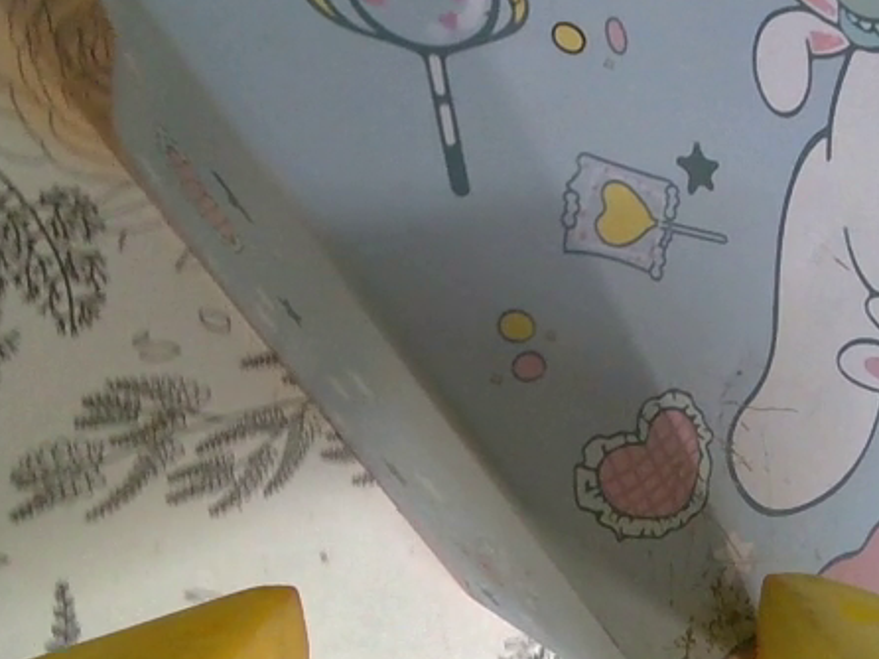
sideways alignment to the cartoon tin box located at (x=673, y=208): 1.6 centimeters right.
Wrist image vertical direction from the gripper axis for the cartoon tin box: Up.
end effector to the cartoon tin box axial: 1.4 centimeters.
